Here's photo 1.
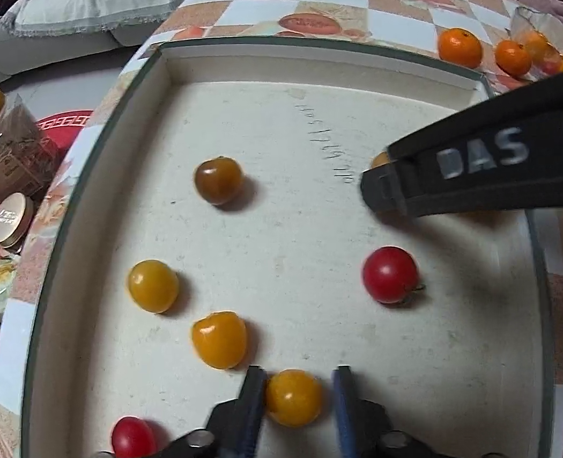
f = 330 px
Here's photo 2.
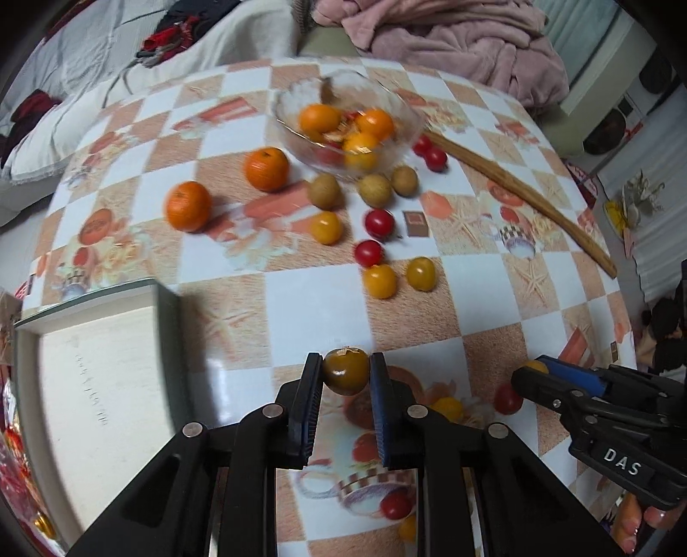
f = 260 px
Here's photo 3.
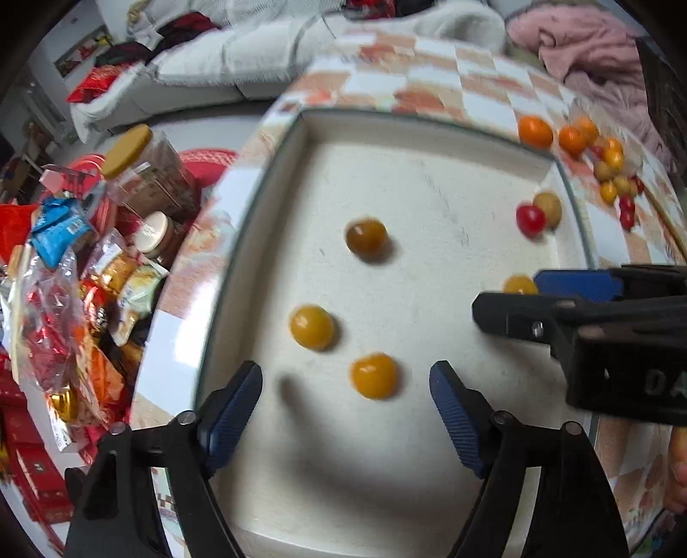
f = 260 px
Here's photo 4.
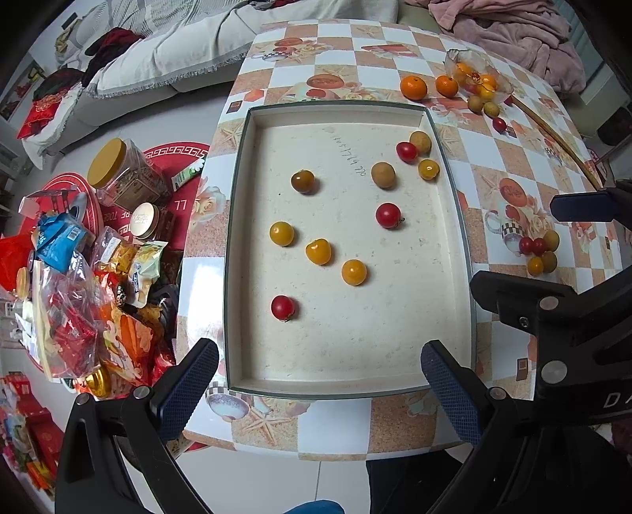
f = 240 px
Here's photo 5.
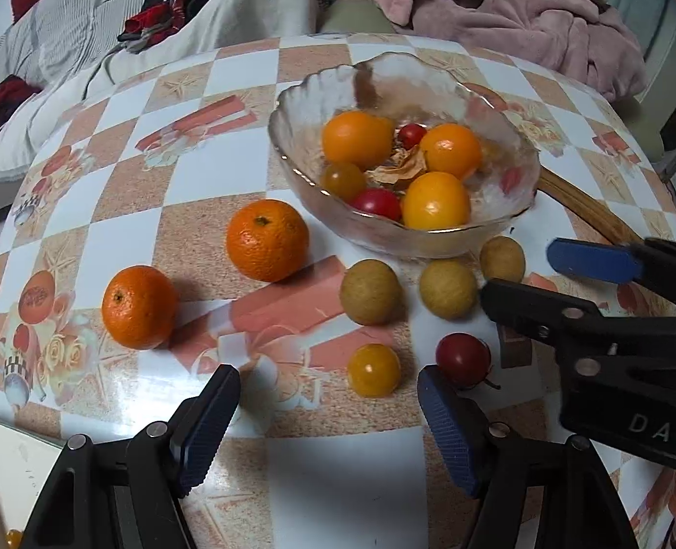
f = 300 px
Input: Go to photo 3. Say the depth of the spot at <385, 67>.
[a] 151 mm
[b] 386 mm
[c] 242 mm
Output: c
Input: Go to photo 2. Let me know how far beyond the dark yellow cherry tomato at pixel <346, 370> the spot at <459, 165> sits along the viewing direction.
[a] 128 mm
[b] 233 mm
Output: a
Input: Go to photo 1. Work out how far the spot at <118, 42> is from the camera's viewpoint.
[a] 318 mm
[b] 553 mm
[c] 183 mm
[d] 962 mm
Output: d
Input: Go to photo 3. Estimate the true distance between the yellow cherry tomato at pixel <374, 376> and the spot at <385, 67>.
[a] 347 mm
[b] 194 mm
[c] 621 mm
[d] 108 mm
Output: a
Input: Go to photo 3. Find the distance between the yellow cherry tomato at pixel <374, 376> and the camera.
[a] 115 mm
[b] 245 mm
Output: a
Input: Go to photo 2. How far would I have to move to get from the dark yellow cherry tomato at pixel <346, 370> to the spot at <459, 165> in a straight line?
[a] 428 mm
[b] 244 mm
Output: b
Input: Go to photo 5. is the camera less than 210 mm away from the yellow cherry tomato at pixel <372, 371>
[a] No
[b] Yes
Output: b
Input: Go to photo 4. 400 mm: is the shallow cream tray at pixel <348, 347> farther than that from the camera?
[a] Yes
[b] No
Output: b
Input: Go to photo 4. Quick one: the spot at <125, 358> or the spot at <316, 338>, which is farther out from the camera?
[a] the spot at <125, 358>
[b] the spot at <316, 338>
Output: a
